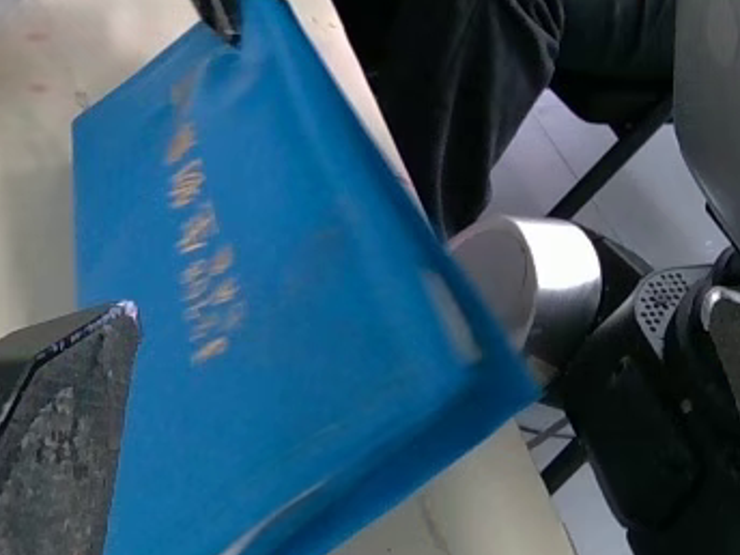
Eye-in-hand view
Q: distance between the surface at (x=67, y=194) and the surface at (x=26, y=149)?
roughly 2.7 centimetres
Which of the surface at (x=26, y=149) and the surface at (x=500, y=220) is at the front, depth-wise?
the surface at (x=26, y=149)
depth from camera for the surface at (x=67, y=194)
roughly 26.1 centimetres
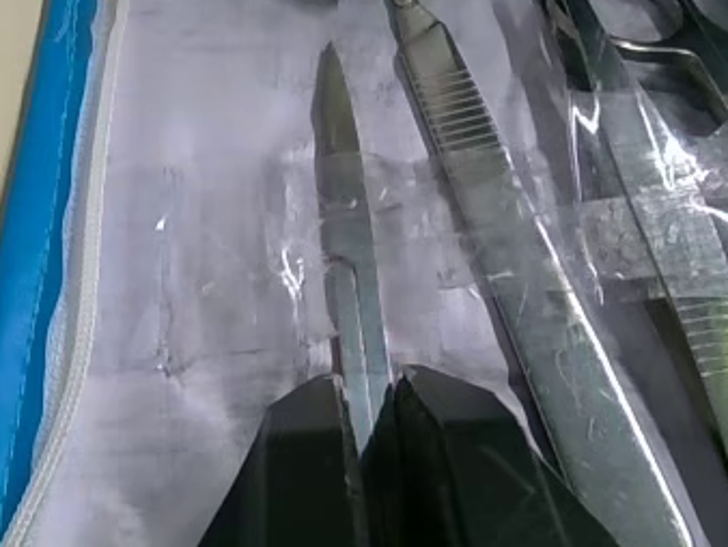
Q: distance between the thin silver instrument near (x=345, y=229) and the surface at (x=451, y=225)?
roughly 1.5 centimetres
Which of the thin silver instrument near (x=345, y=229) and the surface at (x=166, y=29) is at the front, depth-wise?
the thin silver instrument near (x=345, y=229)
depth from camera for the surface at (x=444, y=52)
roughly 14.1 centimetres
